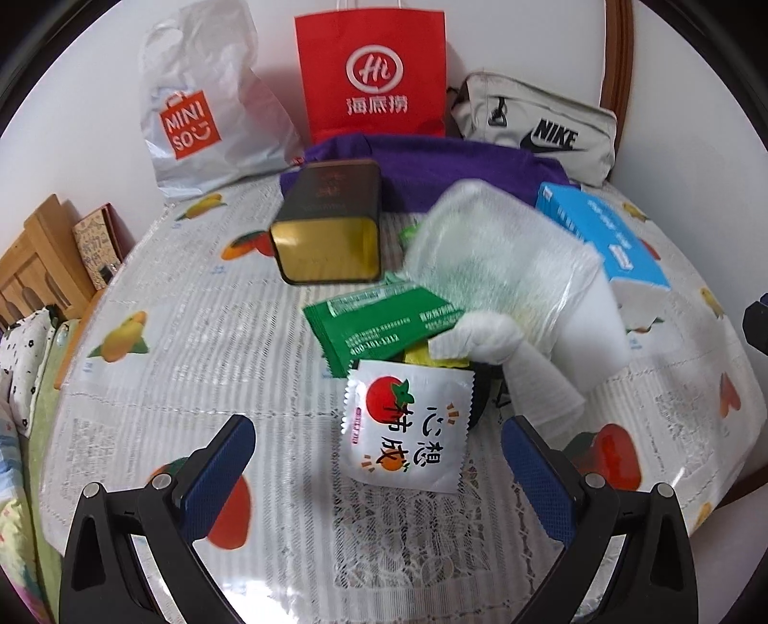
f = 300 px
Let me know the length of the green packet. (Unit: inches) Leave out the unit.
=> 2.9
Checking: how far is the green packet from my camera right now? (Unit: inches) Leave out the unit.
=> 6.4
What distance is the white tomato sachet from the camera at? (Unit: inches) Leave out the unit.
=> 5.3
